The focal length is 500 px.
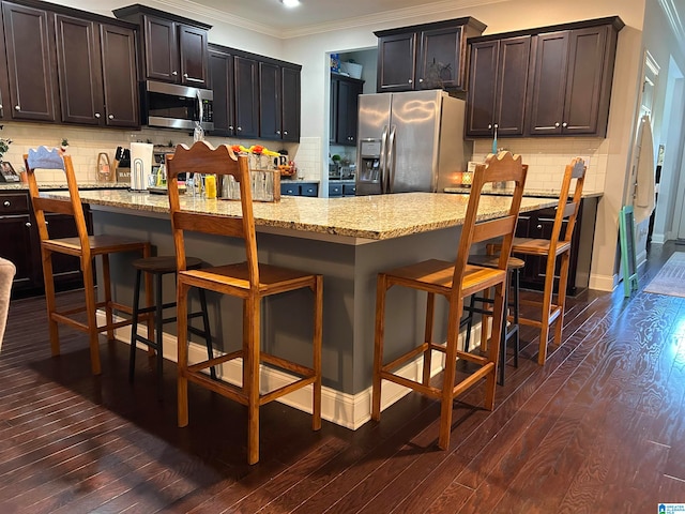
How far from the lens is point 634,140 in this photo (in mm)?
4594

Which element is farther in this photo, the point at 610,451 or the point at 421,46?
the point at 421,46

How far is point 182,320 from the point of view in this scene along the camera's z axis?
1.96m

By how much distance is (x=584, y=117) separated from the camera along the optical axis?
440cm

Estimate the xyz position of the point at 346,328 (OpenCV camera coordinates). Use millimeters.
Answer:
(15, 291, 2062)

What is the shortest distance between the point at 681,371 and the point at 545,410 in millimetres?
1022

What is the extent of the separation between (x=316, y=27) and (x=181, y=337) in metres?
5.21

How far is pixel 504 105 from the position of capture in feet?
15.6

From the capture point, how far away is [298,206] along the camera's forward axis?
7.67 ft

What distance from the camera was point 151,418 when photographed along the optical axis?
2158mm

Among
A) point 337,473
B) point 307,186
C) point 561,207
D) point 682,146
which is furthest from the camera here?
point 682,146

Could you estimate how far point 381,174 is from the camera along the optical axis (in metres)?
5.13

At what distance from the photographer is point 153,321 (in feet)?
9.23

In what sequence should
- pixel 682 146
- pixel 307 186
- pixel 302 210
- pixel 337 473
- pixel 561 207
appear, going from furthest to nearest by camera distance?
1. pixel 682 146
2. pixel 307 186
3. pixel 561 207
4. pixel 302 210
5. pixel 337 473

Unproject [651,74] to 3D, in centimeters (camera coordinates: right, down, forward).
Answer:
(307, -181, 501)

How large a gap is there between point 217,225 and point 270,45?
5.32m

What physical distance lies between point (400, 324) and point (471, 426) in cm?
53

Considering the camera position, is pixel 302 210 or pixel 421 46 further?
pixel 421 46

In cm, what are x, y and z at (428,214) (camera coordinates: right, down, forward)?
(35, -17, 206)

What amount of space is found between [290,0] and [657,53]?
3.68 m

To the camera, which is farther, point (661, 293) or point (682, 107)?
point (682, 107)

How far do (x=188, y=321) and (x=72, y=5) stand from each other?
3.50 m

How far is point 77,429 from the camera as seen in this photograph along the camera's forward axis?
2.06m
